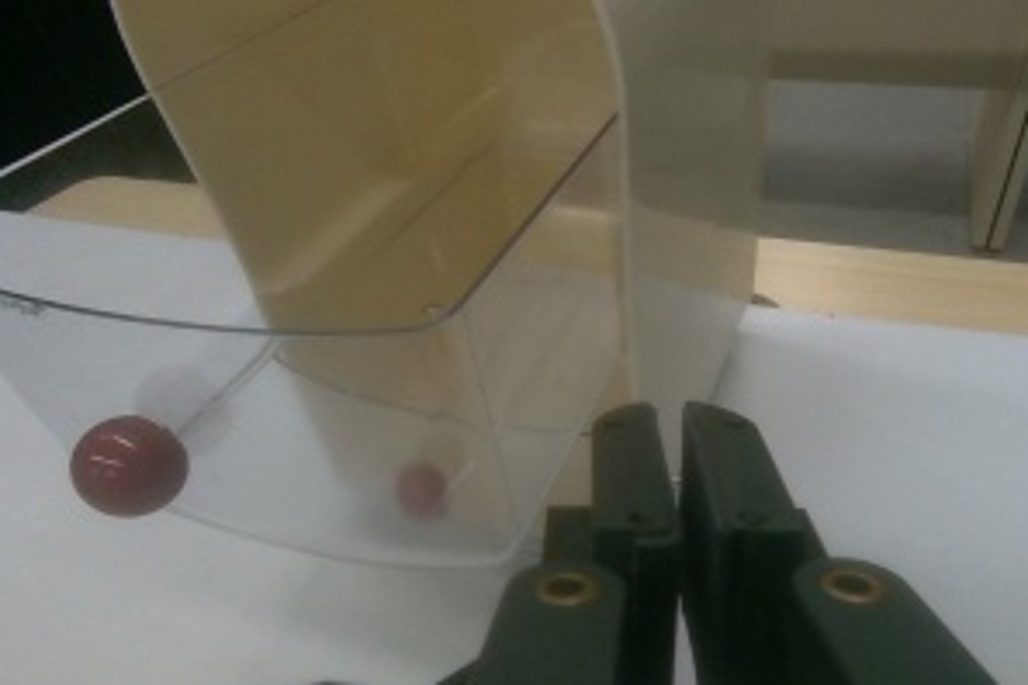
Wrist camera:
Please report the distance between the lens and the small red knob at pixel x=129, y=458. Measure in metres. I'd say 0.122 metres.
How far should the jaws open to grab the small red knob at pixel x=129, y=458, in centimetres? I'd estimate 1.7 centimetres.
